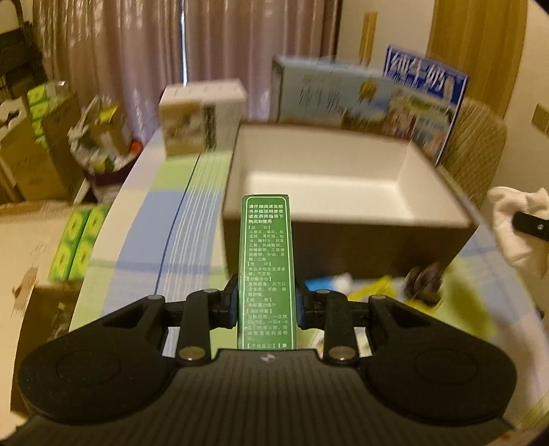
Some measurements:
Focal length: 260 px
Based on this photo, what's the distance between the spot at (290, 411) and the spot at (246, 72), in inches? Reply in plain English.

Taking depth into account, the spot at (290, 411) and the spot at (246, 72) are 60.9 inches apart.

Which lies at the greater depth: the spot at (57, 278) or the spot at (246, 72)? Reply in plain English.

Of the spot at (57, 278) and the spot at (246, 72), the one sitting further away is the spot at (246, 72).

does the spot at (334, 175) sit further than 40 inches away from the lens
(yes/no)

no

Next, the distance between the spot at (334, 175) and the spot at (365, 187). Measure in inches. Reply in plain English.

distance from the spot at (334, 175) to the spot at (365, 187) is roughly 2.9 inches

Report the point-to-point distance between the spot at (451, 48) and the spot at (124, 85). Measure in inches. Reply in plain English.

The distance from the spot at (451, 48) to the spot at (124, 85) is 64.2 inches.

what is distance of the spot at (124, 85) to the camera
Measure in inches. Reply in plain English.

The photo places the spot at (124, 85) at a depth of 48.2 inches.

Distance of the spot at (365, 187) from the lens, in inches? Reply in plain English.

The spot at (365, 187) appears at a camera distance of 19.9 inches.

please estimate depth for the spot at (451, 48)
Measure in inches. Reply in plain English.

In camera coordinates, the spot at (451, 48) has a depth of 19.6 inches.

